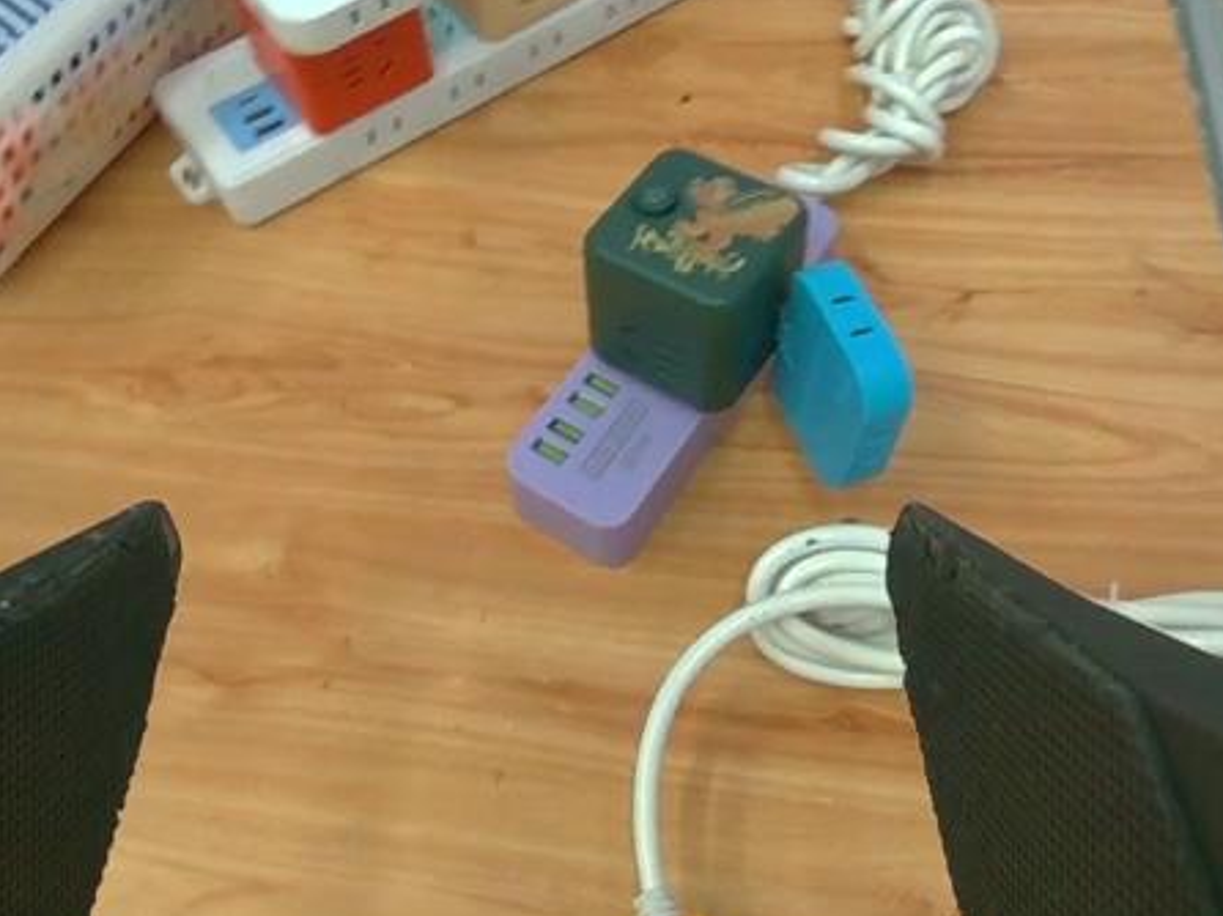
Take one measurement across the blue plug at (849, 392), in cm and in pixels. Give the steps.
Physical span ≈ 6.6 cm
Edges: (794, 281), (887, 468)
Span in the image = √((887 - 794)² + (468 - 281)²) = 209 px
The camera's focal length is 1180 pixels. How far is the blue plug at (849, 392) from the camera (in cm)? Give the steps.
Distance from the camera = focal length × physical span / span in the image = 1180 × 6.6 / 209 = 37.3 cm
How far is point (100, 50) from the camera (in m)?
0.46
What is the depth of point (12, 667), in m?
0.11
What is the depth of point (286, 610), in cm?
40.5
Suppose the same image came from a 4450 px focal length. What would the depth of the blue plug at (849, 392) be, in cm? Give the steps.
Distance from the camera = focal length × physical span / span in the image = 4450 × 6.6 / 209 = 140.5 cm
